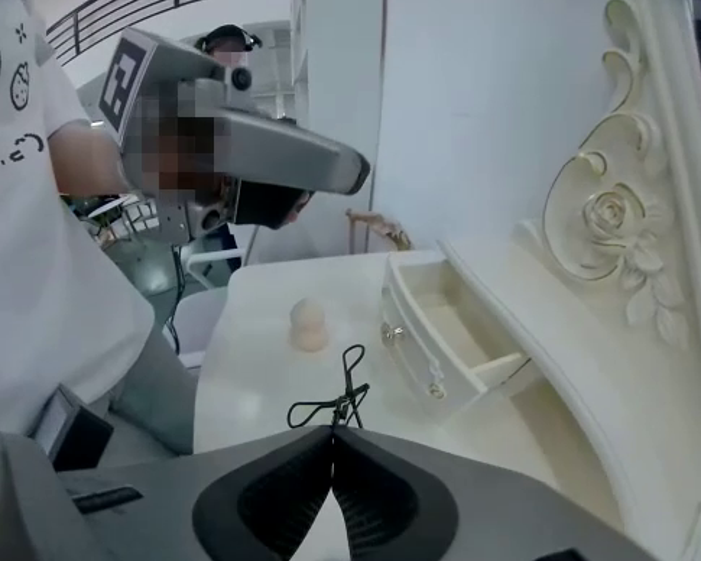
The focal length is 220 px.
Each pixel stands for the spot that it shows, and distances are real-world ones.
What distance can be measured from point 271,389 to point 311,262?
0.753 feet

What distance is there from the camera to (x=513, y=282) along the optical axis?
19.8 centimetres

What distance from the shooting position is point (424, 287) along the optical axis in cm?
26.9

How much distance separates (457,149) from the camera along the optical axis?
0.41m

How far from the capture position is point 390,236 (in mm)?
711

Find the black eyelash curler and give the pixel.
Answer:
[343,402]

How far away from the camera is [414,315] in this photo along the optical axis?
0.595ft

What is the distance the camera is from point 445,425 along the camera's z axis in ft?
0.55

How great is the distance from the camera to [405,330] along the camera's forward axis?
0.639 ft

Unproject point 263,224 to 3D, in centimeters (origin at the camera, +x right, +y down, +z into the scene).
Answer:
(-7.2, -4.8, 17.5)

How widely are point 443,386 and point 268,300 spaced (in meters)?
0.24

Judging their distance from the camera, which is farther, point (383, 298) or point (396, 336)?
point (383, 298)

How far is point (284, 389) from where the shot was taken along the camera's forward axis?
0.19 m

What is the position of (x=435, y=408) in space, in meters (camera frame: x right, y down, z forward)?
(0.077, 0.110, 0.165)

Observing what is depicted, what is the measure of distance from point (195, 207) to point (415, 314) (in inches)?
7.29

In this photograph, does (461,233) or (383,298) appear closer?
(383,298)

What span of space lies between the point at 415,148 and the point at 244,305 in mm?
589

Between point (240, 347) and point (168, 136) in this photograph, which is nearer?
point (168, 136)
